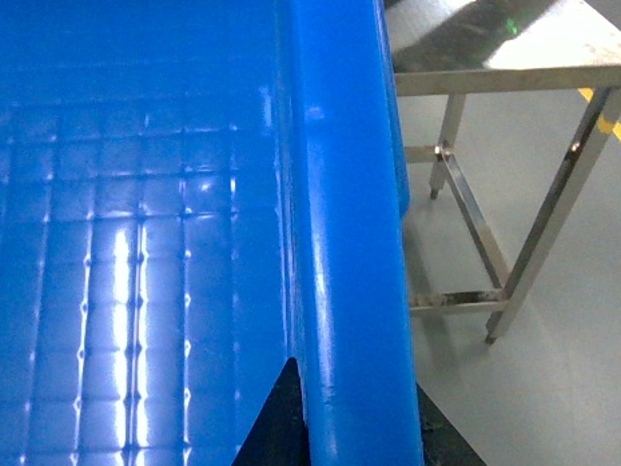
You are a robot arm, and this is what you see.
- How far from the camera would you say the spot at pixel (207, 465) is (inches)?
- 8.2 inches
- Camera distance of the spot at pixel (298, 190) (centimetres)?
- 8.3 centimetres
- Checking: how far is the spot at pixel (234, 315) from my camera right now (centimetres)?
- 23.0 centimetres
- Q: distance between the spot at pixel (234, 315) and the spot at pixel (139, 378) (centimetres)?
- 4.7 centimetres
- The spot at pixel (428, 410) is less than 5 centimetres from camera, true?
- no
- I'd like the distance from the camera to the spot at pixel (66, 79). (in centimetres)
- 26.2 centimetres
